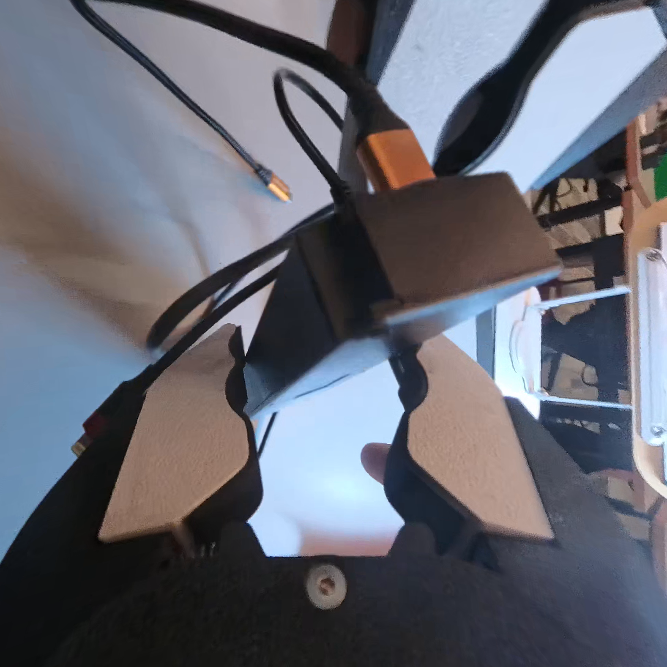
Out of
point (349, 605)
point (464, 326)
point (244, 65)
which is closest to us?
point (349, 605)

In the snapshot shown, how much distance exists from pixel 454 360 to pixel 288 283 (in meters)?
0.061

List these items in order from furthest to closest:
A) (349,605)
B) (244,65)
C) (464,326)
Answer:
(464,326)
(244,65)
(349,605)

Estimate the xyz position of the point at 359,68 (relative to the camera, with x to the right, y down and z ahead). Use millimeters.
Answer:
(6, -63, 85)

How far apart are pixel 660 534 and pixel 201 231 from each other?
1.853 m

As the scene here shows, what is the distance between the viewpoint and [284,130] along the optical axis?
10.45 inches

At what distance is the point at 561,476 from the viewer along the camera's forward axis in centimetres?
6.9

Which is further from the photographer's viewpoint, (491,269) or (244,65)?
(244,65)

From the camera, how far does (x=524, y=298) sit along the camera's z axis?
1.809ft

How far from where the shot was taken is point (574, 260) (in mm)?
1871

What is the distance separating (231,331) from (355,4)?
0.309 feet

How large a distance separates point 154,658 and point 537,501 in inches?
2.60

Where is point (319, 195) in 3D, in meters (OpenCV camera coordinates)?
(-0.012, -0.113, 0.286)

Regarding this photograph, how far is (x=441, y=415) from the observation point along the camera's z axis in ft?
0.275

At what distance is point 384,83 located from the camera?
0.271 feet

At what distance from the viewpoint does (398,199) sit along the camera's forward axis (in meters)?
0.058

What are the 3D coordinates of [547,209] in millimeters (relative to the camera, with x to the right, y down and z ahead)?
(1624, -941, 2675)

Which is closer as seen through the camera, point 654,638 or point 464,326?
point 654,638

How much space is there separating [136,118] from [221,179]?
0.175 ft

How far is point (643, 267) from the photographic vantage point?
1.294 feet

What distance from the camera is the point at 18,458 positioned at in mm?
152

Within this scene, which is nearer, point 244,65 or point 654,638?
point 654,638

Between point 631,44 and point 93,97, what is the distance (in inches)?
9.01
